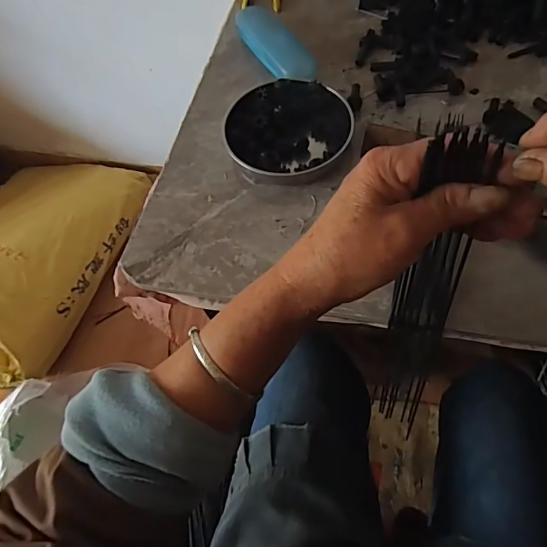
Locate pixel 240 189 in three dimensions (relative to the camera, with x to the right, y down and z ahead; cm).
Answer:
(-3.3, -9.3, 48.9)

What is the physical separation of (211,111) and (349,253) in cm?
38.8

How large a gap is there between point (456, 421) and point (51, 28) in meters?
1.309

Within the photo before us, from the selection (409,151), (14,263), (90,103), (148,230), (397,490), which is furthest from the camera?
(90,103)

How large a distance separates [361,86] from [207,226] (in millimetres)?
258

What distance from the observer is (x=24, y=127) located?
4.719 ft

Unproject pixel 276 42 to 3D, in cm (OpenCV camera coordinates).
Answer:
(0.6, -29.7, 55.7)

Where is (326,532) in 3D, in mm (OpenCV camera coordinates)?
(58, 263, 478)

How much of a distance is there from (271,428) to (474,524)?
246mm

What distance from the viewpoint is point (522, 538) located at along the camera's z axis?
458 millimetres

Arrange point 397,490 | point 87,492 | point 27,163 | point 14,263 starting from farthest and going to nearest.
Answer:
point 27,163 → point 14,263 → point 397,490 → point 87,492

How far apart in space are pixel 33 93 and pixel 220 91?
42.23 inches

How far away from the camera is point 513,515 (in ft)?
1.559

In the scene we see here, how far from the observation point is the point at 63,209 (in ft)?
4.197

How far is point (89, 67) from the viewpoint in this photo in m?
1.249

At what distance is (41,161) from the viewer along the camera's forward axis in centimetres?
155.1

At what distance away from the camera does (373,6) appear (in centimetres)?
60.2

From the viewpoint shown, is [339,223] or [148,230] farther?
[148,230]

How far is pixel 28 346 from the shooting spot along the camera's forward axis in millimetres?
1173

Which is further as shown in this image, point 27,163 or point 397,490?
point 27,163

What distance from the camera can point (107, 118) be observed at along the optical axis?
1.378m

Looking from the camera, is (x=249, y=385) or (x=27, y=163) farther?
(x=27, y=163)

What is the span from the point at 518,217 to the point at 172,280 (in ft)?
1.033
